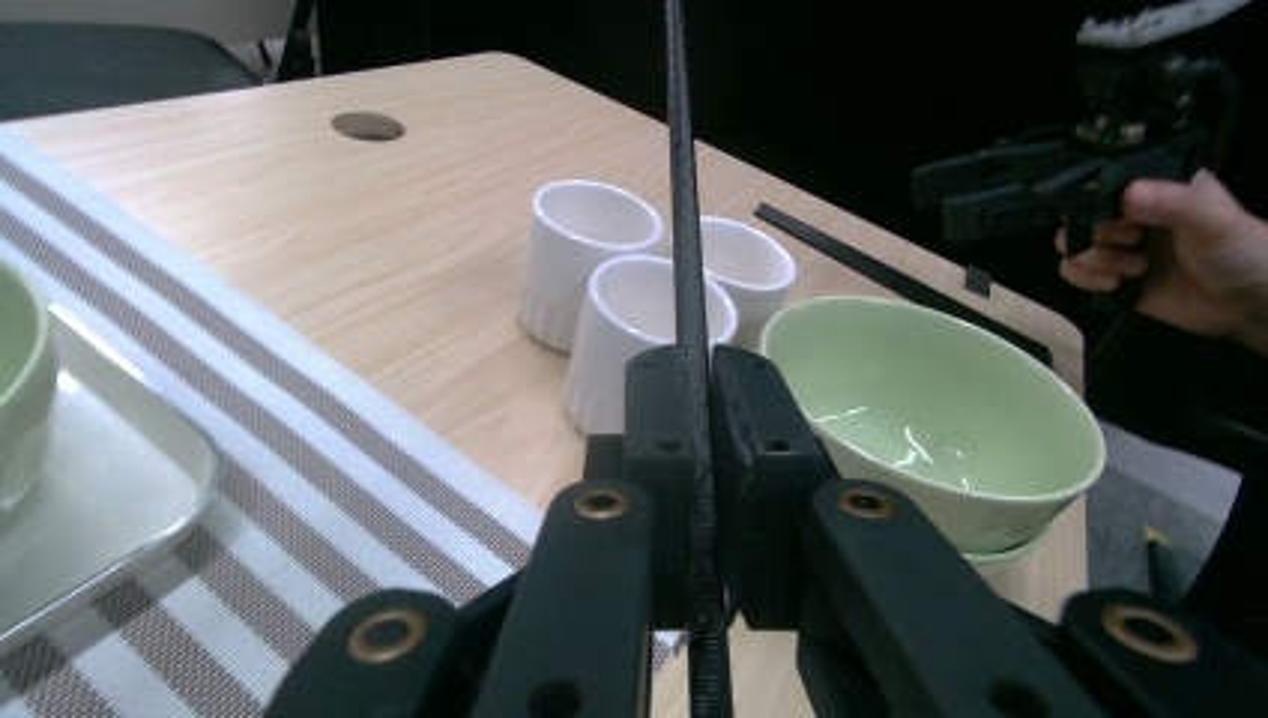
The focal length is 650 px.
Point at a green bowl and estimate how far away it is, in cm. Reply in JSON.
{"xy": [937, 411], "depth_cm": 28.9}
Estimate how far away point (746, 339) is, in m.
0.311
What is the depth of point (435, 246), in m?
0.373
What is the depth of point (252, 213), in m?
0.353
